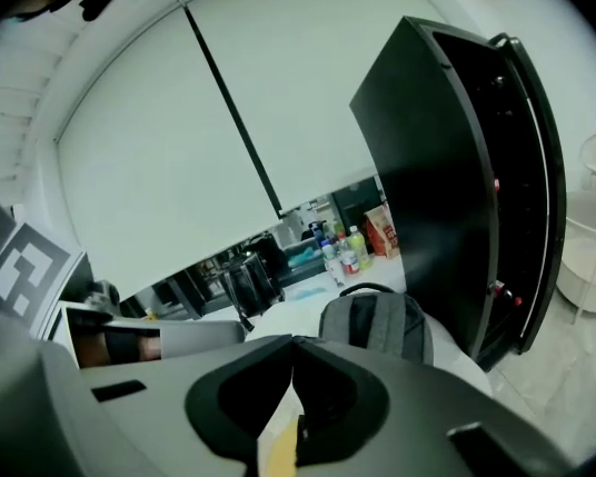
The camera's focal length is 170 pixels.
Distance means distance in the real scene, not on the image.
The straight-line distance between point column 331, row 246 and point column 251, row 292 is 43.1 centimeters.
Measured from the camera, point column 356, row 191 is 128.4 centimeters away.
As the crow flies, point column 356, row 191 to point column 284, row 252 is 75.9 centimeters.
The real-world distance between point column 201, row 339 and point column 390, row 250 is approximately 83.2 centimeters.
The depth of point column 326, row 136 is 69.5 centimeters.
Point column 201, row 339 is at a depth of 8.8 centimeters.
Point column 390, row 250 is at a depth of 74.8 centimeters.
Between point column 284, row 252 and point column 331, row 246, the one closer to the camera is point column 331, row 246.
